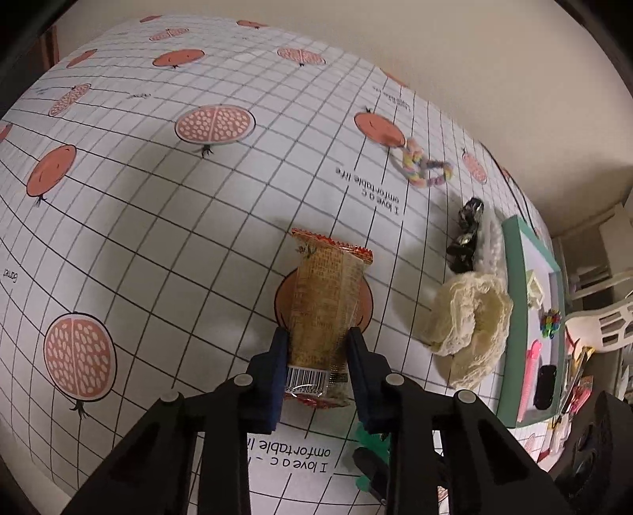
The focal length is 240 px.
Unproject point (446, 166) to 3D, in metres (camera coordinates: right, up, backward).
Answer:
(0.139, 0.113, -0.214)

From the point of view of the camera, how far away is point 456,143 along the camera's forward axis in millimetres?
311

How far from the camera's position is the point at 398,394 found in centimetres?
7.0

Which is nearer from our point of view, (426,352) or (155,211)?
(155,211)

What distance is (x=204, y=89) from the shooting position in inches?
7.11

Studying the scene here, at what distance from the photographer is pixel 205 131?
167 mm

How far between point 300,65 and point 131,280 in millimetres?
326

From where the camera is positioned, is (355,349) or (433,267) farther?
(433,267)

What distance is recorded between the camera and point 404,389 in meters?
0.07

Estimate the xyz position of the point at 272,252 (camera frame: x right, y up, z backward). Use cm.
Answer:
(-2.8, 1.3, -15.8)

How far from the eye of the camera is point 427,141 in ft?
0.89

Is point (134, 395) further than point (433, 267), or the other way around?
point (433, 267)

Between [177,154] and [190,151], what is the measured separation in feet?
0.04

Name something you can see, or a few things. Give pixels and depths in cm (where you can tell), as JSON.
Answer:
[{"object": "dark clip", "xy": [466, 233], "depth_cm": 19.9}, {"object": "tablecloth", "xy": [158, 221], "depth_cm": 13.6}, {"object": "pink comb", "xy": [529, 372]}, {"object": "green tray", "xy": [517, 300], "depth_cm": 22.6}, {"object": "snack pack", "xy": [324, 301], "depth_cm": 11.8}]

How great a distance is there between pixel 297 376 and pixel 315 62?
15.07 inches

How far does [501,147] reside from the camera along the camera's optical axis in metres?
0.36

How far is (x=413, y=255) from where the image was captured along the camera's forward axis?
0.20m

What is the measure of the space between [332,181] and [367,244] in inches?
2.38
